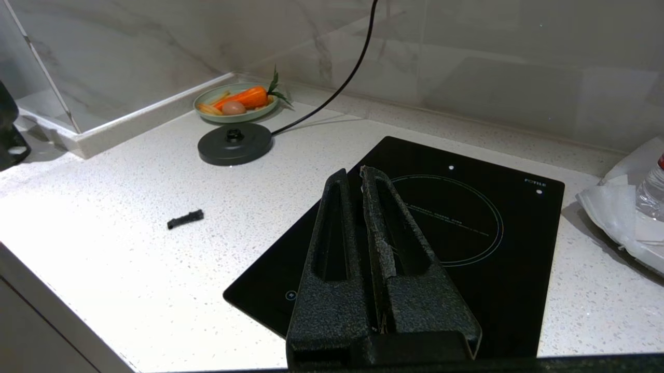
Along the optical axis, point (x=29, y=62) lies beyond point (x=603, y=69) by 8.4 centimetres.
